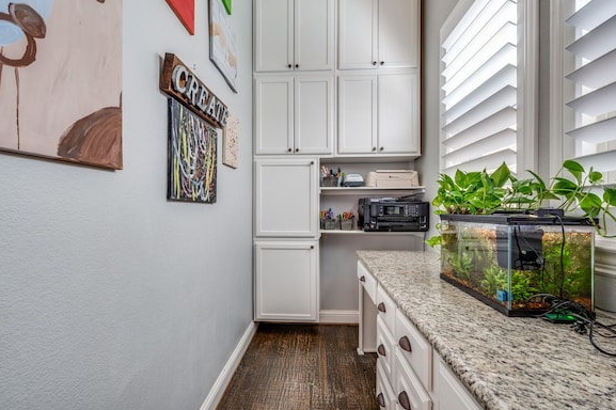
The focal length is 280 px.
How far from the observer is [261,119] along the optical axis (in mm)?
2446

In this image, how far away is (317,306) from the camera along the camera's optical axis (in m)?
2.41

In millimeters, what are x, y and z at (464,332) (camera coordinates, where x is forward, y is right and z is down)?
(701, 392, 321)

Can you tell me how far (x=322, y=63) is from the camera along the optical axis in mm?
2448

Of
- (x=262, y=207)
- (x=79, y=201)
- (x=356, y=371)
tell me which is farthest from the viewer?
(x=262, y=207)

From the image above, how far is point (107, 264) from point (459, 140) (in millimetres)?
1890

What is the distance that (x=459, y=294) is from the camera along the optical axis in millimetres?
1011

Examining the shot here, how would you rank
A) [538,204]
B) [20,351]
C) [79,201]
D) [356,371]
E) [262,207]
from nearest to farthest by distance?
[20,351] < [79,201] < [538,204] < [356,371] < [262,207]

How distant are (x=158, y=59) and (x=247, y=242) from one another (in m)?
1.51

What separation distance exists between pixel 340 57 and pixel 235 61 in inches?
38.7

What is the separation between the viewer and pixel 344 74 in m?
2.44

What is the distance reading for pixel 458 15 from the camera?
178 centimetres

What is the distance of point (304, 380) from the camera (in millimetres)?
1766

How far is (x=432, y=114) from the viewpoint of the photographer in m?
2.24

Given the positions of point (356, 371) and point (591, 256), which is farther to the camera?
point (356, 371)

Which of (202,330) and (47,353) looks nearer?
(47,353)

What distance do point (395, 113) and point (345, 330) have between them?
1967 mm

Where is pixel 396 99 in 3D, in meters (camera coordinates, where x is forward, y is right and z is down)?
(2.42, 0.75, -0.89)

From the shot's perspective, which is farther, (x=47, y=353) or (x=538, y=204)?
(x=538, y=204)

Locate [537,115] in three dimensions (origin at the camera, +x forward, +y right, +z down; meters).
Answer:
(1.16, 0.93, -0.36)

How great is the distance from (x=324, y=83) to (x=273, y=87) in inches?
17.2

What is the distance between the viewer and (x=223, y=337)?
167 cm

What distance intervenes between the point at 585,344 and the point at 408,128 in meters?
2.03
